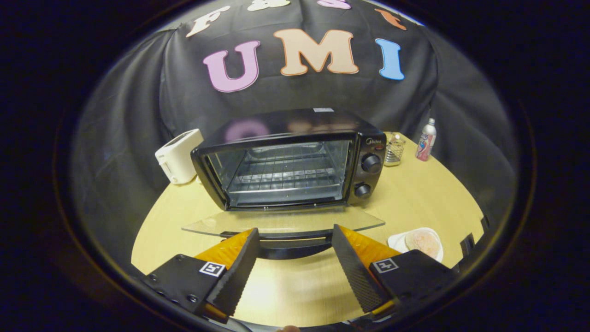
Operator: How much distance separates the camera from the white toaster @ (177,157)? Answer in cm.
Robot: ~37.4 centimetres.
Operator: How much distance separates the camera from the round wooden table @ (415,198)? Answer in cm.
Robot: ~31.7 centimetres.
Operator: How much distance separates the camera from the spot at pixel (356,68)? Answer in cm.
Robot: ~48.3 centimetres.
Operator: How much distance separates the camera from the spot at pixel (384,76)? Answer in cm.
Robot: ~49.4 centimetres.
